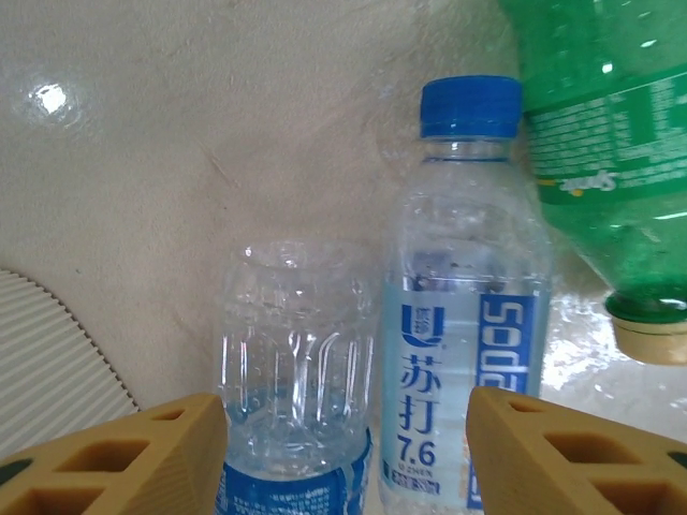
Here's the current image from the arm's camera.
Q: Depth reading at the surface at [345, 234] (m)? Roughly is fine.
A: 0.18 m
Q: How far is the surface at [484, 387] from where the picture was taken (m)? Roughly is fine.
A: 0.09 m
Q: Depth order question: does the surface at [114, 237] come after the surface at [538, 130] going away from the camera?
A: yes
